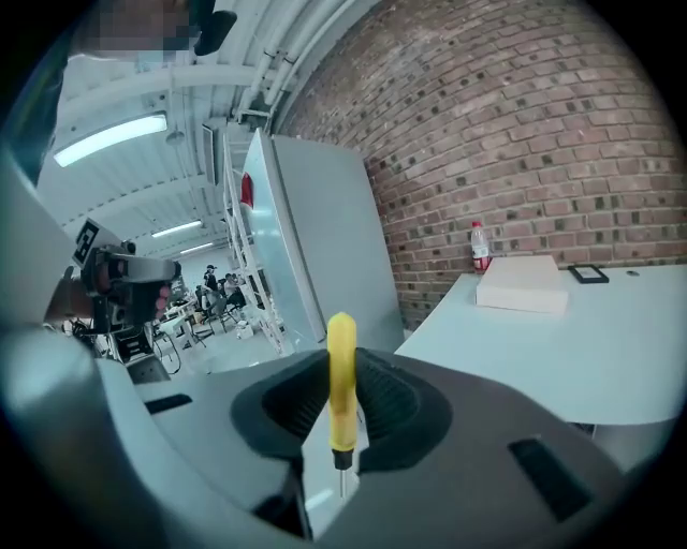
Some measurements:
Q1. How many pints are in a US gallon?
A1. There are 8 US pints in a US gallon.

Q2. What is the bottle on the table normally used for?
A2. It is normally used for holding a drink.

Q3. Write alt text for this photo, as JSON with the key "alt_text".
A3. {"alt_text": "Fisheye view of a gripper holding a yellow-handled tool in a workshop, with a white table beside a wall and people in the background."}

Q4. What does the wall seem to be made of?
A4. The wall seems to be made of brick.

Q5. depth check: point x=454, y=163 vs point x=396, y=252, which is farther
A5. point x=396, y=252

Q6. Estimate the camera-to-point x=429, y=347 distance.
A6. 0.340 meters

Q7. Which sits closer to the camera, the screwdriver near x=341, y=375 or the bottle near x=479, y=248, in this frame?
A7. the screwdriver

